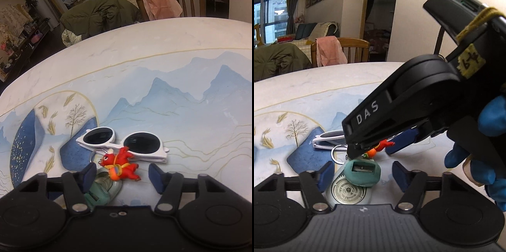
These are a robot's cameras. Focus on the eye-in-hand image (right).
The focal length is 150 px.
The teal pencil sharpener near (362, 172) has a width of 3.9 centimeters.
Relative to the camera, the round grey tape measure near (348, 191) sits at a depth of 14.7 centimeters.
Taking depth into account, the green jacket near (273, 58) and the pink cloth near (329, 50) are 43.0 centimeters apart.
